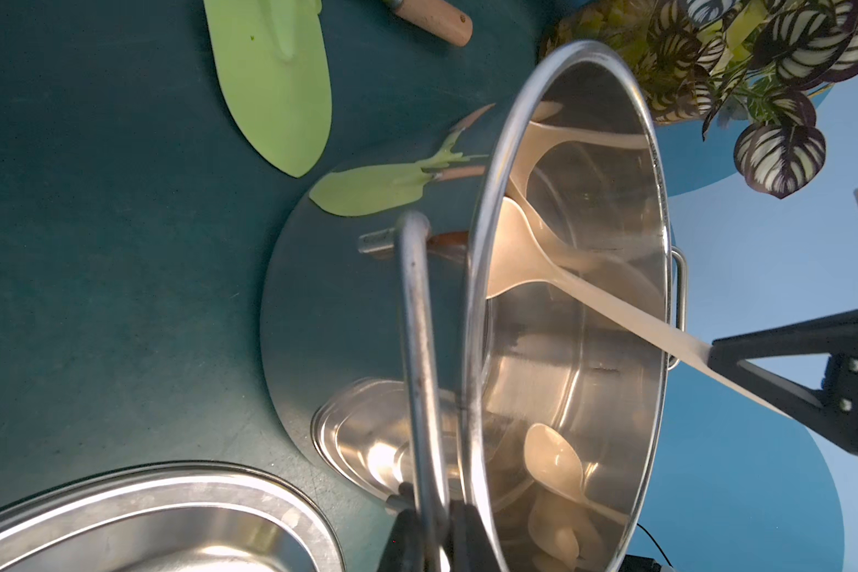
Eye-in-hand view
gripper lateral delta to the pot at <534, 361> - 8 cm right.
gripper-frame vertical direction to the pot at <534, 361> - Down.
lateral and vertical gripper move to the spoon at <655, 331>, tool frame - 15 cm right, 6 cm down.
